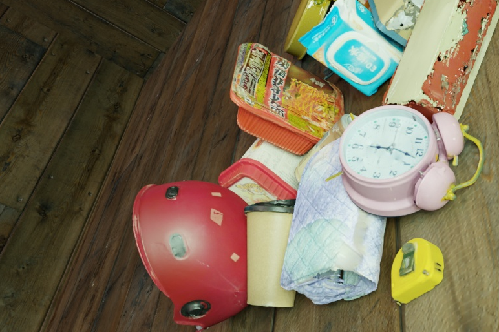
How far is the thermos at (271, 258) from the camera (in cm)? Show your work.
Edge pixels: (269, 201), (271, 307)
Actual size across the view ≈ 13.9 cm
Size in pixels = √((271 - 269)² + (307 - 201)²) = 106 px
Focal length ≈ 590 px
Depth = focal length × actual size / size in pixels = 590 × 13.9 / 106 = 77.4 cm
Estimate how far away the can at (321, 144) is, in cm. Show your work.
Edge pixels: (352, 113), (295, 176)
Actual size across the view ≈ 11.7 cm
Size in pixels = √((352 - 295)² + (176 - 113)²) = 85 px
Depth = focal length × actual size / size in pixels = 590 × 11.7 / 85 = 81.2 cm
